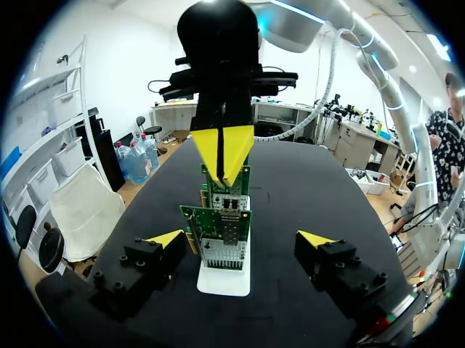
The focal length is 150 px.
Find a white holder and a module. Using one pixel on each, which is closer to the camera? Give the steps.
White holder: pixel (215, 280), depth ≈ 19.3 cm
Module: pixel (225, 244), depth ≈ 14.8 cm
Compare the depths: 14.8 < 19.3
Closer: module
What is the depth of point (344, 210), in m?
0.33
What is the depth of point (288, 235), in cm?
27.6
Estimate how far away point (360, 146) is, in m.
1.47
